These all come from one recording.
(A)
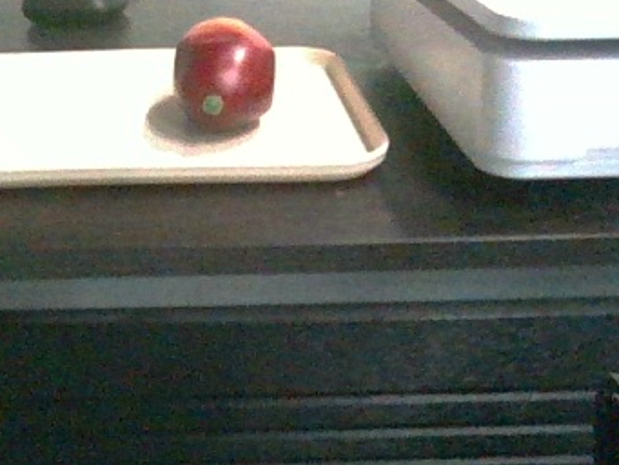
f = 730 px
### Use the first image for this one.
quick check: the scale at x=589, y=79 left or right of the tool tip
right

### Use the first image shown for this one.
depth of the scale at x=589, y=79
around 30.8 cm

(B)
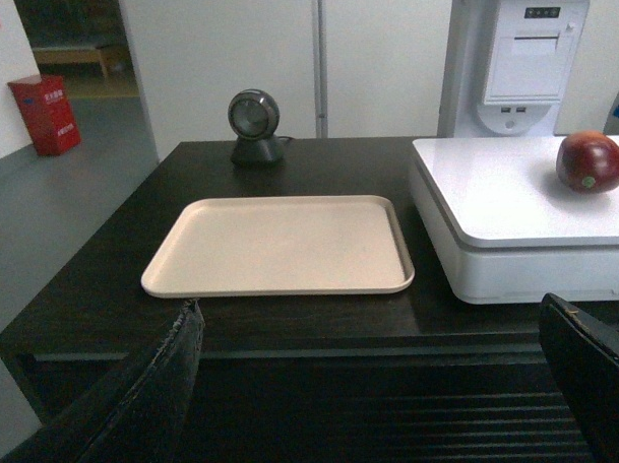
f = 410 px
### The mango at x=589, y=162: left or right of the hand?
right

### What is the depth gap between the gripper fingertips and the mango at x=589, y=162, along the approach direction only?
around 30.3 cm

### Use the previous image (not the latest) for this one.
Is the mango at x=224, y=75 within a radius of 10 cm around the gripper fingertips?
no

